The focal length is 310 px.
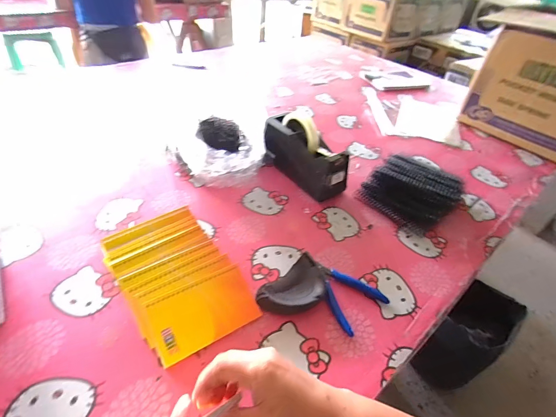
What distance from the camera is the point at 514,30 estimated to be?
0.729m

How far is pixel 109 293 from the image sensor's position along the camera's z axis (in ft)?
1.385

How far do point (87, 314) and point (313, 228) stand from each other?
14.24 inches

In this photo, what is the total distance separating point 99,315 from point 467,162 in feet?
2.715

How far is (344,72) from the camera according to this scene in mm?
1178

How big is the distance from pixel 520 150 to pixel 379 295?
67.8 centimetres

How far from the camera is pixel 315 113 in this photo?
0.893m

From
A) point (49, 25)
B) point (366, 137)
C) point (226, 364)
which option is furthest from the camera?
point (49, 25)

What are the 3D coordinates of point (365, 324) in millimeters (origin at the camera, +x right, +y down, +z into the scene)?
(121, 160, 421)

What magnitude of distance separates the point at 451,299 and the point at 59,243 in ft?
2.010

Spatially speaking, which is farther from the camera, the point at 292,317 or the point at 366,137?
the point at 366,137

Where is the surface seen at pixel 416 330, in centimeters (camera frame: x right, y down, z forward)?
(19.0, 16.9, 42.2)

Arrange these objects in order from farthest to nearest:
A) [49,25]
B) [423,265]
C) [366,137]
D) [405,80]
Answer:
[49,25] → [405,80] → [366,137] → [423,265]

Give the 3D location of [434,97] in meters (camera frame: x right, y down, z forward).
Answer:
(0.585, -0.415, 1.142)

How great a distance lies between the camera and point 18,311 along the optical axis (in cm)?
39.5

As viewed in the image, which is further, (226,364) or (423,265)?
(423,265)

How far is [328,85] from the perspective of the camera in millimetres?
1074

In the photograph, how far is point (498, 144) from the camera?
2.752 ft

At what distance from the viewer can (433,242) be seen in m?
0.550

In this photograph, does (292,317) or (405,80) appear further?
(405,80)

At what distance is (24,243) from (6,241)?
0.029m

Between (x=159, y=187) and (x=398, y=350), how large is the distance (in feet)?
1.605

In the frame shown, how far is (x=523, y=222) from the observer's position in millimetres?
1936
